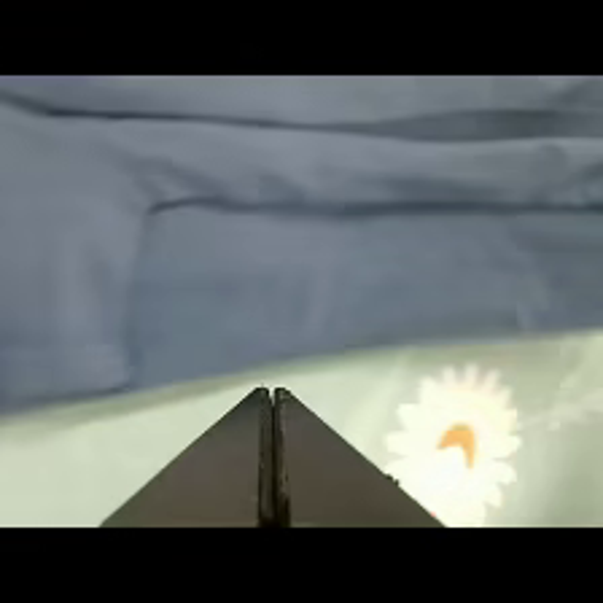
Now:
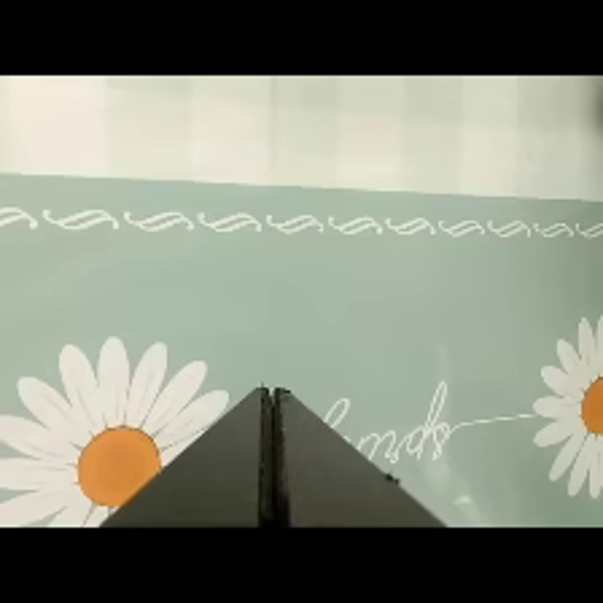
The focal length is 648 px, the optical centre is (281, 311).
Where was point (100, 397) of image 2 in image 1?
out of view
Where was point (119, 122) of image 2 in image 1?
out of view
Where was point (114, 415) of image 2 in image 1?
out of view
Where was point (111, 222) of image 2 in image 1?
out of view
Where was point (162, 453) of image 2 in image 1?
out of view
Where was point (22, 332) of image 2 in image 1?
out of view
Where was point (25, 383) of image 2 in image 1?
out of view
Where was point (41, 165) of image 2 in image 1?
out of view
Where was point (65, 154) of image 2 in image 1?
out of view
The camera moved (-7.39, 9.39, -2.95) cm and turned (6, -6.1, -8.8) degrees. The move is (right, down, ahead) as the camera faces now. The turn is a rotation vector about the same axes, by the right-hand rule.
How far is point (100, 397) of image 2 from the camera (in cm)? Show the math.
Match in image 1: out of view, so can't triangulate
Depth ≈ 29.2 cm
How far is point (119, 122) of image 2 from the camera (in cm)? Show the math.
Match in image 1: out of view, so can't triangulate
Depth ≈ 29.0 cm
